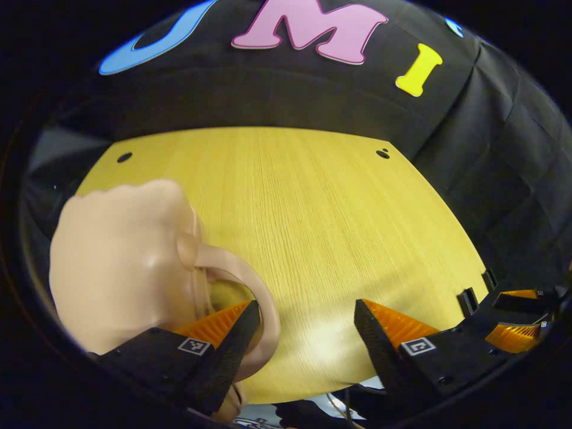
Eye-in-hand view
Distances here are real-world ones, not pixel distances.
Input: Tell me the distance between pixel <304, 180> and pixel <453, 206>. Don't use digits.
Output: seventy-nine centimetres
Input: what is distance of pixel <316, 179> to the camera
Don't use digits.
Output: forty-six centimetres
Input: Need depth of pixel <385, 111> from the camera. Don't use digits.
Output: fifty-three centimetres
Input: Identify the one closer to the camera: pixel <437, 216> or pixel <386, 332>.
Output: pixel <386, 332>
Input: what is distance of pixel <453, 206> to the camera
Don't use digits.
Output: sixty-seven centimetres
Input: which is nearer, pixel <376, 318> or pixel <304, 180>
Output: pixel <376, 318>
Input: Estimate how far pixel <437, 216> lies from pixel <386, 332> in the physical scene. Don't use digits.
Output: fifty-four centimetres
